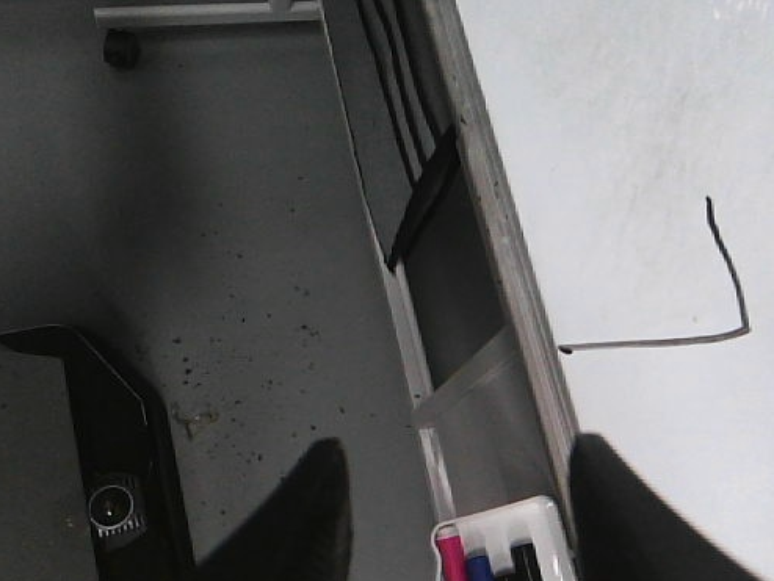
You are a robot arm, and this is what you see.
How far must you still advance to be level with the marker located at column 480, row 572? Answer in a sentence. Along the gripper's pointing direction, the marker located at column 480, row 572 lies ahead of the fingertips by 29.2 centimeters.
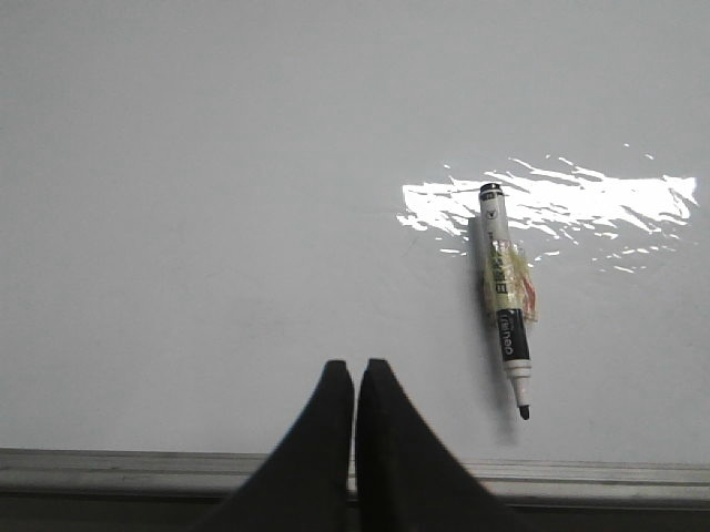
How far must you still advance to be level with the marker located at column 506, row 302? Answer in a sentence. Along the gripper's pointing direction, the marker located at column 506, row 302 lies ahead of the fingertips by 17.0 centimeters.
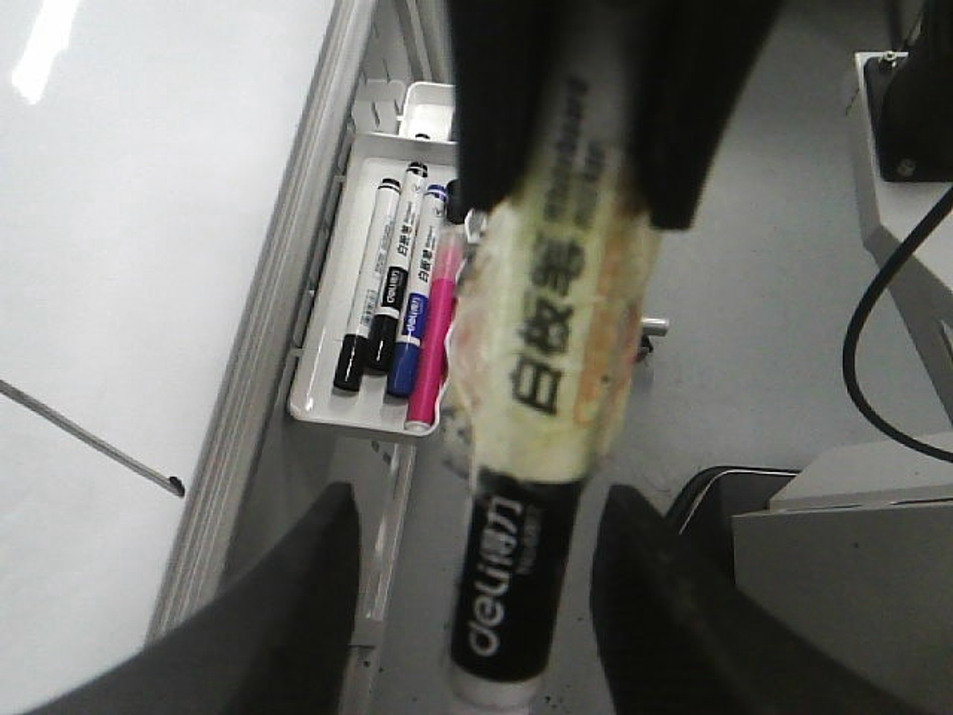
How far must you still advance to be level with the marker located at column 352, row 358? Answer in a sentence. Along the gripper's pointing direction, the marker located at column 352, row 358 lies ahead of the fingertips by 30.1 centimeters.
